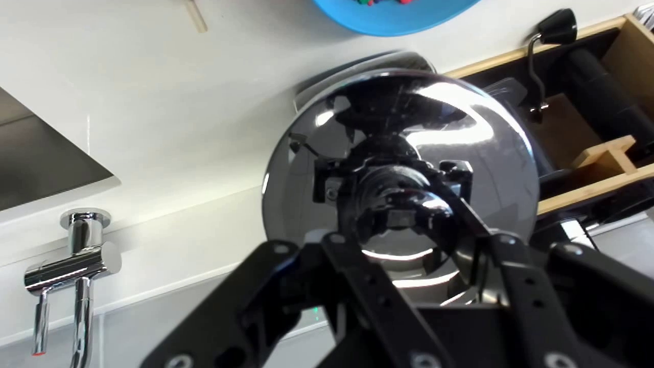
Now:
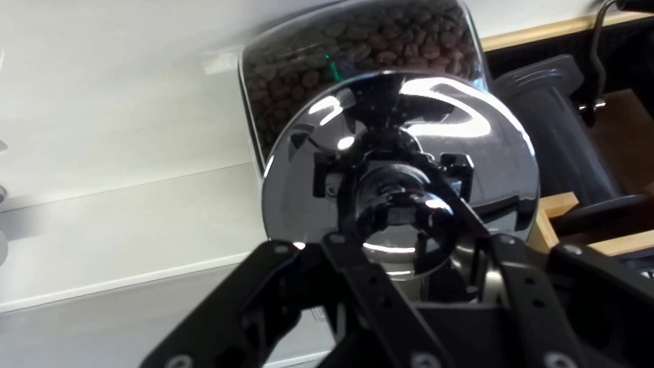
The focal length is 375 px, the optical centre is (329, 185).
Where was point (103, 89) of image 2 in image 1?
[196, 136]
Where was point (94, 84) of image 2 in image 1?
[191, 133]
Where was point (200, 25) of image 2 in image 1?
[263, 89]
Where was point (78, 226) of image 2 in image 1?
[167, 237]
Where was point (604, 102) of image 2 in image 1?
[547, 104]
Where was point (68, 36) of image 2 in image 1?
[182, 106]
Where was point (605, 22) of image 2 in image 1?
[534, 51]
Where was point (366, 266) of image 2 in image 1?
on the gripper
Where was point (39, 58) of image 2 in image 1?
[161, 121]
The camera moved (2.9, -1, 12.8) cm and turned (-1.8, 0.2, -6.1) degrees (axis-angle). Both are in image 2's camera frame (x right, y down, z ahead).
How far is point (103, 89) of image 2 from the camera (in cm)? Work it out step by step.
Same point in image 1: (196, 136)
Lens distortion: small
Without the rotation = (196, 136) rotated by (1.8, -0.2, 6.1) degrees = (200, 110)
Disparity in x = 200 - 103 = 97 px
Pixels from centre = 200 - 329 = -129 px
Depth = (focal length × move right - pixels from centre × move ahead) / disparity = (375 × 2.9 - (-129) × 12.8) / 97 = (1087.5 - (-1651.2)) / 97 = 2738.7 / 97 = 28.2 cm
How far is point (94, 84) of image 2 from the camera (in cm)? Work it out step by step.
Same point in image 1: (191, 133)
Lens distortion: small
Without the rotation = (191, 133) rotated by (1.8, -0.2, 6.1) degrees = (196, 106)
Disparity in x = 196 - 94 = 102 px
Pixels from centre = 196 - 329 = -133 px
Depth = (focal length × move right - pixels from centre × move ahead) / disparity = (375 × 2.9 - (-133) × 12.8) / 102 = (1087.5 - (-1702.4)) / 102 = 2789.9 / 102 = 27.4 cm
